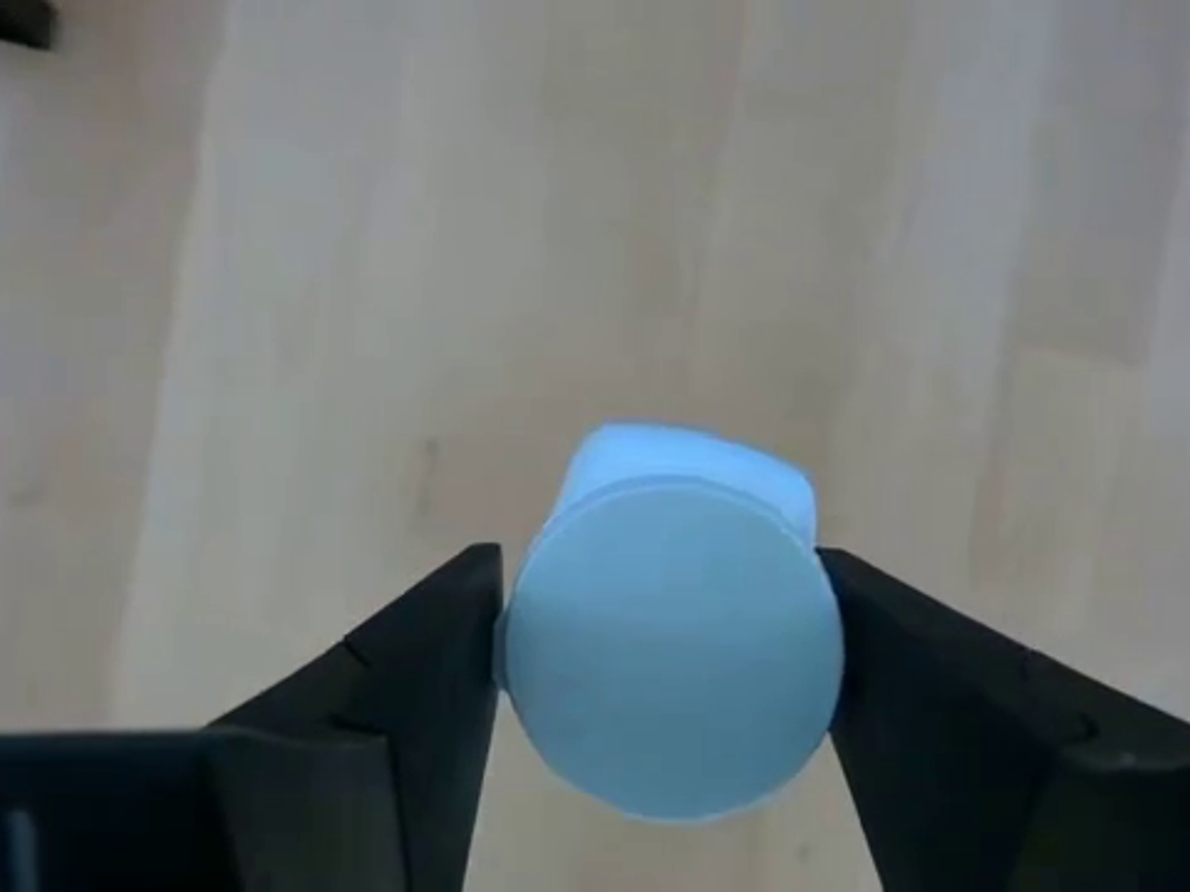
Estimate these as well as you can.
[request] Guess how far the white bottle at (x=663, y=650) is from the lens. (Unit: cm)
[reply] ~9.3 centimetres
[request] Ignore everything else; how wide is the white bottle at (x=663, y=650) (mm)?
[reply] ~39 millimetres
